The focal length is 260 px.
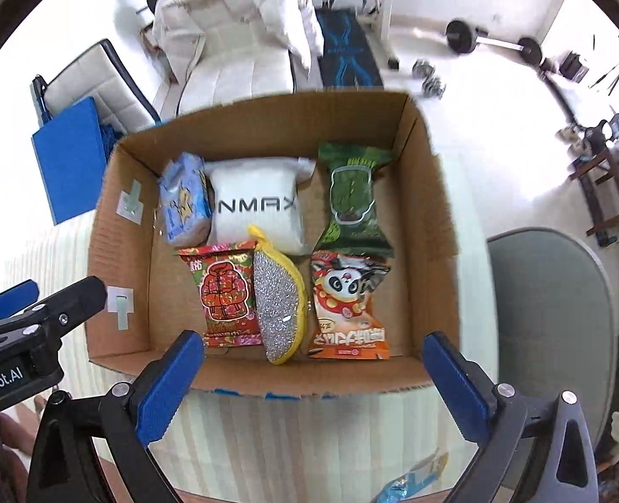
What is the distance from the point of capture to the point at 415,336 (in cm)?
24.3

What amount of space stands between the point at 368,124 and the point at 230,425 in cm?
38.0

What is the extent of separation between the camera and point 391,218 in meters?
0.285

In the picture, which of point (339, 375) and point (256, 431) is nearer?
point (339, 375)

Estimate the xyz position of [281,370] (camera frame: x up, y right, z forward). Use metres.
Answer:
(-0.108, -0.026, 0.225)

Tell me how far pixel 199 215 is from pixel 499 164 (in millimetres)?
1358

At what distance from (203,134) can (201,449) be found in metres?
0.389

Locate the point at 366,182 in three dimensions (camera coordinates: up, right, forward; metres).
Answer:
(0.067, 0.055, 0.247)

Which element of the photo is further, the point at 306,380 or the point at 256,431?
the point at 256,431

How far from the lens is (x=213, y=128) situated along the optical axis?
0.813 ft

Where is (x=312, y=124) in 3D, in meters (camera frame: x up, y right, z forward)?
(0.132, 0.003, 0.253)

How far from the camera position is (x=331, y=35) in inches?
41.96

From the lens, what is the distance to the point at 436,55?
1214mm

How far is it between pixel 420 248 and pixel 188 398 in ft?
1.051

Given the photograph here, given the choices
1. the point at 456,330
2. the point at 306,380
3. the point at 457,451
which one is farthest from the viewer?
the point at 457,451

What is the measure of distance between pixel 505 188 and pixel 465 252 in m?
1.070

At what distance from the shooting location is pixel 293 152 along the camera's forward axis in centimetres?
29.7

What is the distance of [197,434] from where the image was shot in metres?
0.261

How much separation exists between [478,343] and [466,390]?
246 mm

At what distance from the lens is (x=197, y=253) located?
23.6 centimetres

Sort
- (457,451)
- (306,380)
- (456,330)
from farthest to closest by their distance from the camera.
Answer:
(457,451) → (306,380) → (456,330)

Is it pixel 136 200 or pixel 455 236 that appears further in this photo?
pixel 136 200

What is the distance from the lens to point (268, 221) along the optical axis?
0.250m
